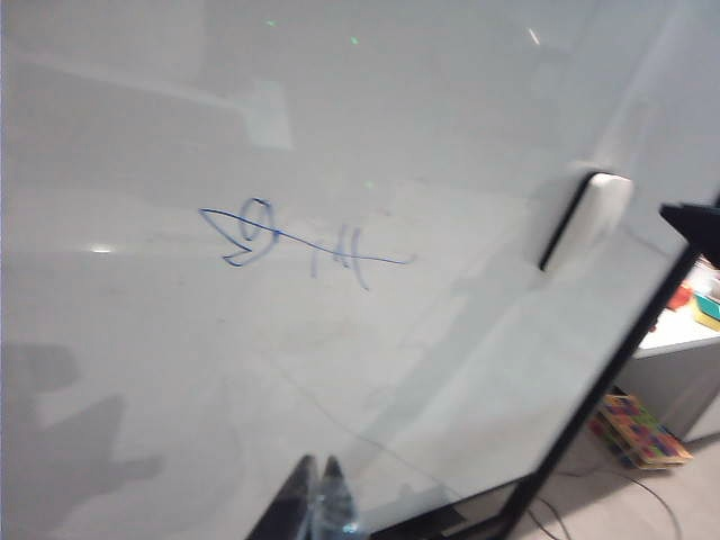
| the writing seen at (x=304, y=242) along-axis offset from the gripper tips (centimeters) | 29.0 |
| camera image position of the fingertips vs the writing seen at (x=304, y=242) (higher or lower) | lower |
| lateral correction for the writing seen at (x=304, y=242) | left |
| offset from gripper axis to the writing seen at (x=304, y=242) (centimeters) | 4.4 to the left / 9.2 down |
